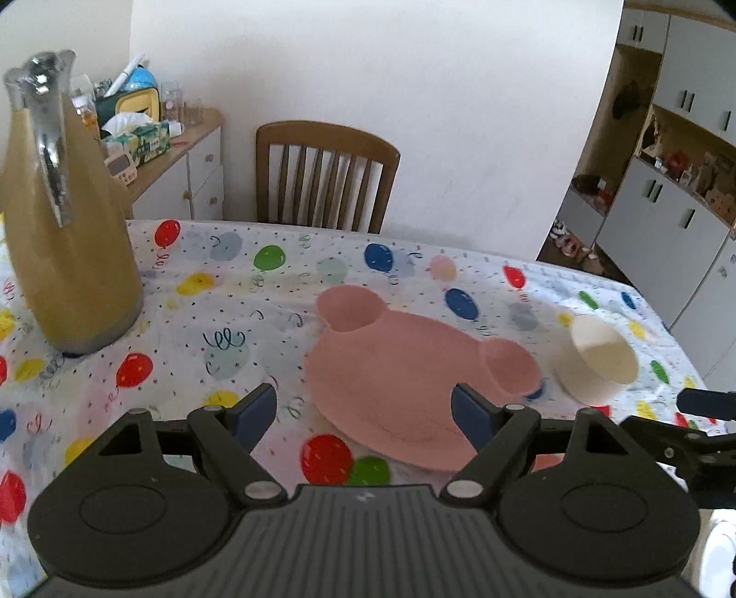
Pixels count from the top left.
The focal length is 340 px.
Compare the depth of the spot at pixel (x=530, y=380) and the spot at pixel (x=151, y=378). Which is farther?
spot at pixel (x=530, y=380)
What's farther from the viewpoint: the spot at pixel (x=351, y=209) or the spot at pixel (x=106, y=169)?
spot at pixel (x=351, y=209)
Along the viewing direction, how far away is the spot at pixel (x=258, y=354), in meters? Just the number.
0.317
What distance separates the spot at pixel (x=558, y=165) from the camera, in meters? Just the number.
1.088
Find the depth of the spot at pixel (x=366, y=247). I need it in meters. Just the number.
0.469
